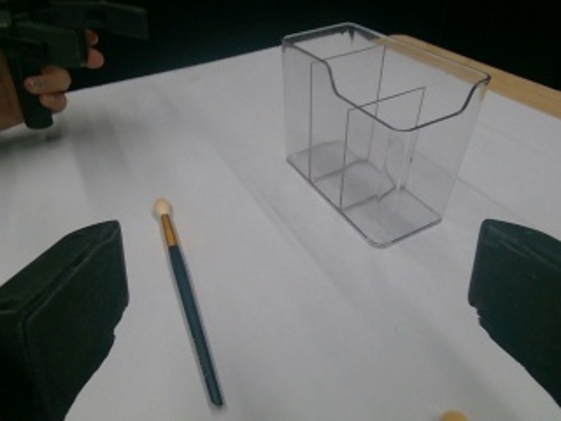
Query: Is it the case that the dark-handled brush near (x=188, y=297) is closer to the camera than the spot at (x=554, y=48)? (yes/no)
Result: Yes
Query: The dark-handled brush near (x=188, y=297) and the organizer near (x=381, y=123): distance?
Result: Approximately 14.4 cm
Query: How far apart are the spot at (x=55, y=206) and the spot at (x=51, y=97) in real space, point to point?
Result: Approximately 10.6 cm
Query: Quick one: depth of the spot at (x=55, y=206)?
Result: Approximately 29.3 cm
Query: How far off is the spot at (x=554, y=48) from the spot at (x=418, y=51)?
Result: Approximately 145.4 cm
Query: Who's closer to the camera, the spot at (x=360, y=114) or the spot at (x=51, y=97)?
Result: The spot at (x=360, y=114)
